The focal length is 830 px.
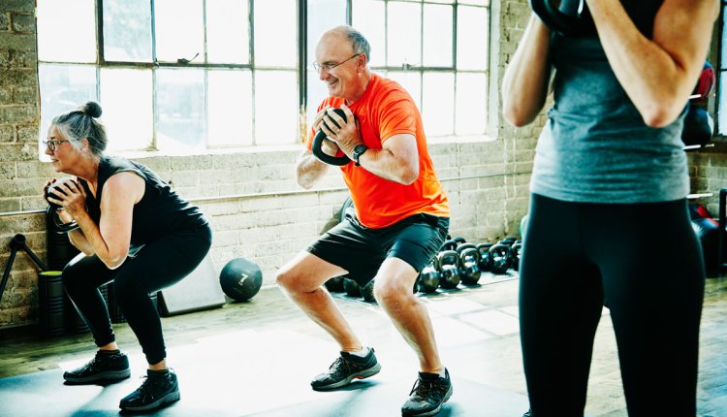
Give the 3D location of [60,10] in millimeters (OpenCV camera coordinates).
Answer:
(-1742, -1140, 4766)

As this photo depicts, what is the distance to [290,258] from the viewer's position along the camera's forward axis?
567 centimetres

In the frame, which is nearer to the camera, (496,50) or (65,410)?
(65,410)

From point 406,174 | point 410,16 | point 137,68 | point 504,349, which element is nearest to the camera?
point 406,174

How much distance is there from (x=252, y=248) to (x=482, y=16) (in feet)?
9.24

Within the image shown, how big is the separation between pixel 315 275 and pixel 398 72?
11.0ft

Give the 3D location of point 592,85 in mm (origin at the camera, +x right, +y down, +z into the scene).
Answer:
(392, -209, 1415)

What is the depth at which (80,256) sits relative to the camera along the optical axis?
3.44 m

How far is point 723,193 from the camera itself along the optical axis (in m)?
5.90

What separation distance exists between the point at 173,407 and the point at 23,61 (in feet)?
7.80

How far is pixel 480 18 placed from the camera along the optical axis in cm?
679

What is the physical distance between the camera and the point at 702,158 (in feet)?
23.5

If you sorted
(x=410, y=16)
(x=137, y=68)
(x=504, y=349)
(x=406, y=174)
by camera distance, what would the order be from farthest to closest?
(x=410, y=16) → (x=137, y=68) → (x=504, y=349) → (x=406, y=174)

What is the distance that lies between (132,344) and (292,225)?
5.66 ft

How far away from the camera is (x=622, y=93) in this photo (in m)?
1.38

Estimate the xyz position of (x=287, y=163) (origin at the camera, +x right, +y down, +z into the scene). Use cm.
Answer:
(-52, -31, 563)

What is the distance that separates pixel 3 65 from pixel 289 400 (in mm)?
2588

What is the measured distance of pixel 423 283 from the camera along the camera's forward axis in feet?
17.8

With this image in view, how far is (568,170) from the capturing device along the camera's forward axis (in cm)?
141

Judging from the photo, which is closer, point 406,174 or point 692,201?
point 406,174

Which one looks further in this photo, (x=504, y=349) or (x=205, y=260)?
(x=205, y=260)

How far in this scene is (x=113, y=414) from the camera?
10.1ft

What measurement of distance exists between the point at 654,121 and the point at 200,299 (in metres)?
4.05
